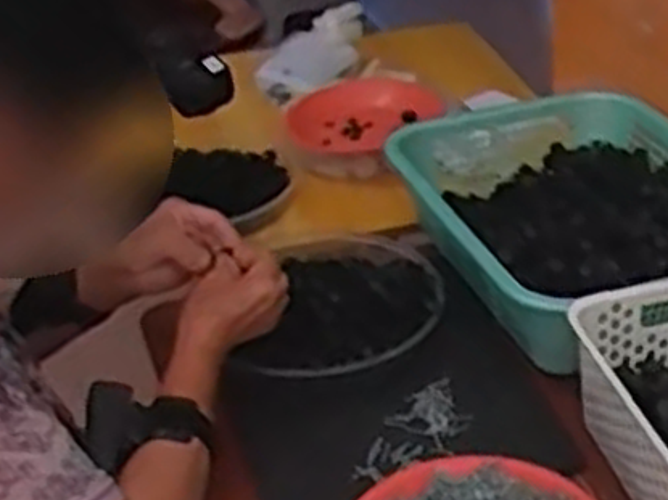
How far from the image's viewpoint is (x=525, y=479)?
0.863 meters

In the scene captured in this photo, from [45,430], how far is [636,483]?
41.3 centimetres

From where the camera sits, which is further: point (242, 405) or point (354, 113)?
point (354, 113)

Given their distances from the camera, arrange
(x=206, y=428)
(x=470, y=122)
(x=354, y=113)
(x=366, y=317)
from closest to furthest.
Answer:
(x=206, y=428), (x=366, y=317), (x=470, y=122), (x=354, y=113)

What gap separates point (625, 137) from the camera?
1313 mm

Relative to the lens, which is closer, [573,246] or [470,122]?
[573,246]

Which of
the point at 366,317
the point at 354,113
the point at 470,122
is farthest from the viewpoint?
the point at 354,113

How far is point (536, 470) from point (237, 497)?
228 millimetres

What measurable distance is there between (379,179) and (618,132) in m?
0.314

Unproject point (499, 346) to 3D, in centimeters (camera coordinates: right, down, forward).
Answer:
(14.4, 8.4, 101.6)

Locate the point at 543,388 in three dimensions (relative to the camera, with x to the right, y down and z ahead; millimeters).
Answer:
(175, 116, 973)

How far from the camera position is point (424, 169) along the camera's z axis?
127.7 cm

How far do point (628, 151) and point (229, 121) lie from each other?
66.6 centimetres

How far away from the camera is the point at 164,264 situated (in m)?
1.080

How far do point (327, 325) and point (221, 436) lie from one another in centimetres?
14.7

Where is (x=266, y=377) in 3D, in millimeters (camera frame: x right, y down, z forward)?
(-55, 105, 976)

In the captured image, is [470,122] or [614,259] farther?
[470,122]

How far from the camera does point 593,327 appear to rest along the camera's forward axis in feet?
3.048

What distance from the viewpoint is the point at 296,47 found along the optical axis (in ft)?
5.633

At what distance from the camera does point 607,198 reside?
1.255m

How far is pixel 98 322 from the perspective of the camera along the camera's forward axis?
1.108 meters

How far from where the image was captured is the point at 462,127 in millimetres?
1318

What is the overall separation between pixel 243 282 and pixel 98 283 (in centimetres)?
14.9
